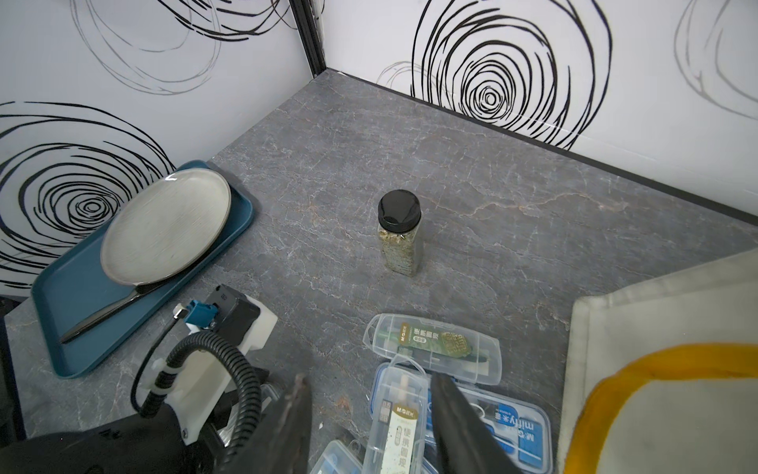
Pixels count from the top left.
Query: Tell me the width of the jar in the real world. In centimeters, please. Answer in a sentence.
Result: I'd say 4.3 cm.
